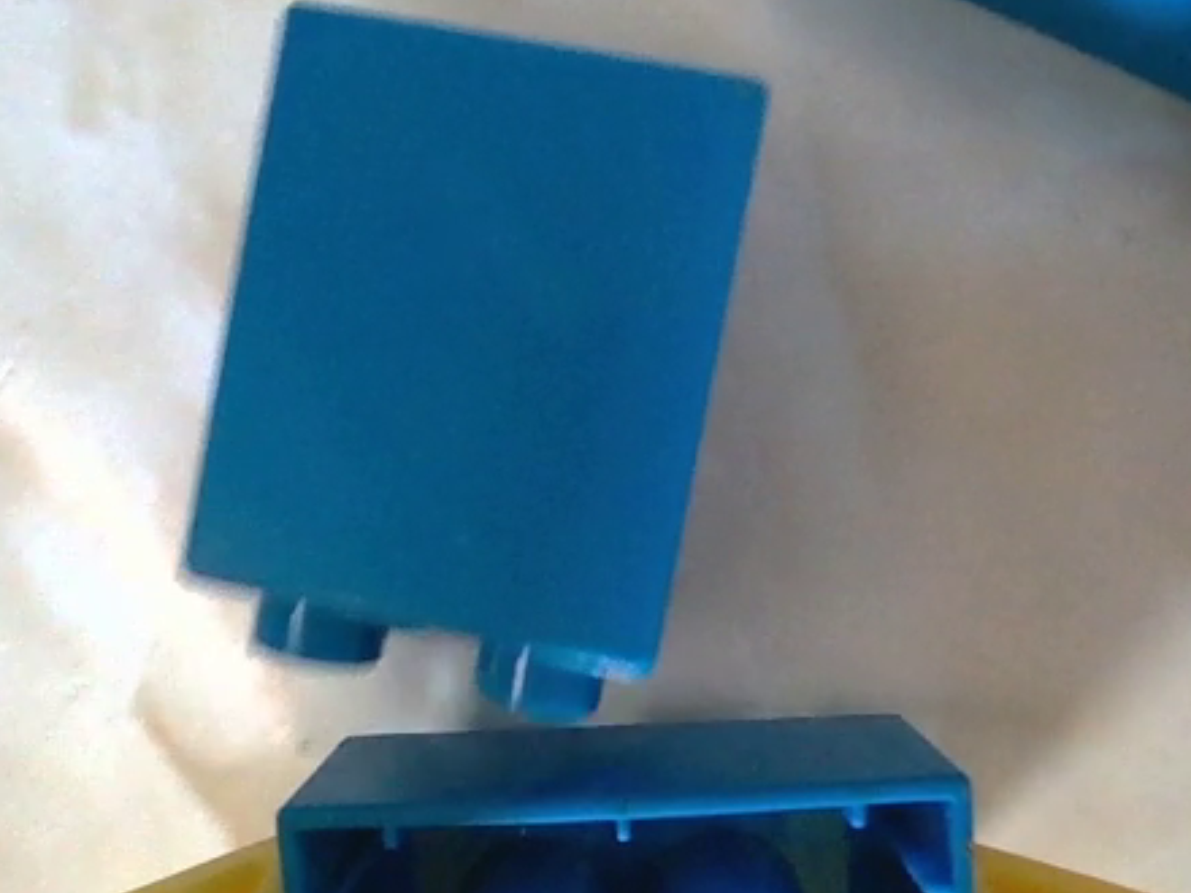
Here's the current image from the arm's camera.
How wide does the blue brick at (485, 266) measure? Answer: Roughly 1.2 inches.
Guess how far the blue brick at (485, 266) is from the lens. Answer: Roughly 2.7 inches.
